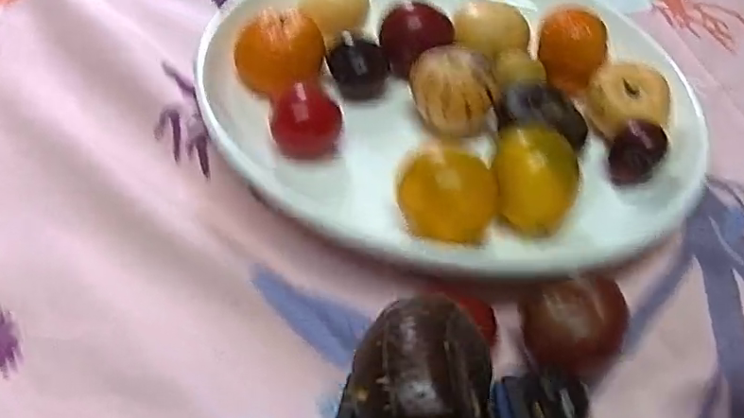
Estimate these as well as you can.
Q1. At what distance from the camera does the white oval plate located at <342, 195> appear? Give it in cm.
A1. roughly 24.1 centimeters

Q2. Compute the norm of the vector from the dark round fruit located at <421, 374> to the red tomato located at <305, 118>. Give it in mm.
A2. roughly 162 millimeters

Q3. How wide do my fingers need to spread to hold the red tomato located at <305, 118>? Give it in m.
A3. roughly 0.031 meters

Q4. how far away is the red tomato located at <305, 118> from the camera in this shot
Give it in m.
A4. roughly 0.234 meters

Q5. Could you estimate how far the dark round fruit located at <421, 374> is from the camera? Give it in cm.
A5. roughly 10.0 centimeters

